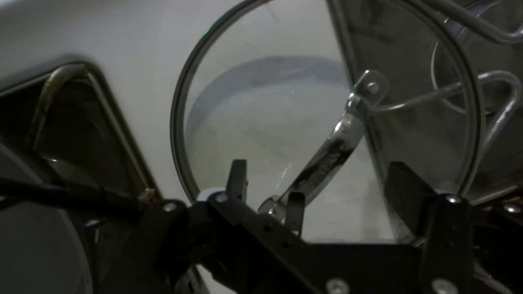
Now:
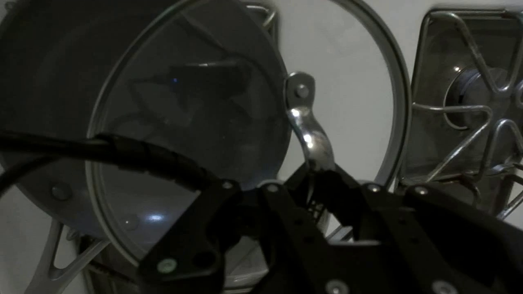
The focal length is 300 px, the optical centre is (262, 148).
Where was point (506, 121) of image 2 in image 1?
out of view
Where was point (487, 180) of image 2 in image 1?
out of view
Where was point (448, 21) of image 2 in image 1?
out of view
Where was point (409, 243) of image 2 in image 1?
on the gripper
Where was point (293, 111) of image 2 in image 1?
moved
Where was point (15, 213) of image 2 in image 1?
out of view
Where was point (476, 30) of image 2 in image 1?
out of view
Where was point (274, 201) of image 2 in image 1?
on the gripper
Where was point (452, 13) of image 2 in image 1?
out of view
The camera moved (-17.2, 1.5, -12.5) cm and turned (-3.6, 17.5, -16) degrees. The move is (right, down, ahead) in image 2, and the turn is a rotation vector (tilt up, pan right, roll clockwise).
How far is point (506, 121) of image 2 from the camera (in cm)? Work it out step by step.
In image 1: out of view, so can't triangulate
Depth ~ 40.9 cm
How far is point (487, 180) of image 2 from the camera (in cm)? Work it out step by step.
In image 1: out of view, so can't triangulate
Depth ~ 45.2 cm
